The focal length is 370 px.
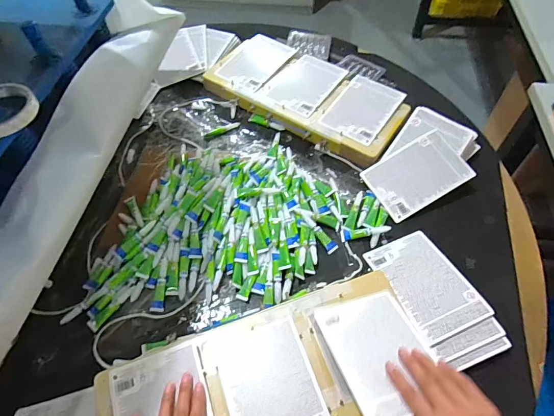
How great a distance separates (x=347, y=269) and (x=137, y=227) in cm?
35.5

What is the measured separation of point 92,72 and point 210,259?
0.340 m

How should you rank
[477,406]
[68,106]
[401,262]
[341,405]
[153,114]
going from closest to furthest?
[477,406]
[341,405]
[68,106]
[401,262]
[153,114]

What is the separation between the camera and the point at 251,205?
0.640m

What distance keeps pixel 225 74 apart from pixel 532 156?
1162mm

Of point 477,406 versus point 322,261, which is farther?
point 322,261

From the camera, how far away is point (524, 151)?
900 mm

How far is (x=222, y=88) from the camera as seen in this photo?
0.802 m

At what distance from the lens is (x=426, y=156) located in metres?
0.686

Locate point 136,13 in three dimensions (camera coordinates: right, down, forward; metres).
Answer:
(-0.252, -0.349, 0.667)

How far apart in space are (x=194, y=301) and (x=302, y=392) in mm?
213

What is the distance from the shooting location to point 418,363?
0.431 metres

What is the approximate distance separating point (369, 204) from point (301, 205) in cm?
12.2

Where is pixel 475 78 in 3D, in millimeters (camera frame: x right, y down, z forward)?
(1156, -752, 2163)

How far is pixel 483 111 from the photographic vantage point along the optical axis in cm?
210.3

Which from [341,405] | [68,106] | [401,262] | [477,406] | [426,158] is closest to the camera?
[477,406]

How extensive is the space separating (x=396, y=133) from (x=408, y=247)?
22.9cm

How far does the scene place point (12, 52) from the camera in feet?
1.897

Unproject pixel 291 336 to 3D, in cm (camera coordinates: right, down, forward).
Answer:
(1.9, 17.5, 51.1)

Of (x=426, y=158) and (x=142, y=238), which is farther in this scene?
(x=426, y=158)

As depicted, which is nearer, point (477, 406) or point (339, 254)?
point (477, 406)

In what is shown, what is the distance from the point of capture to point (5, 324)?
428mm

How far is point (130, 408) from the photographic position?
18.15 inches
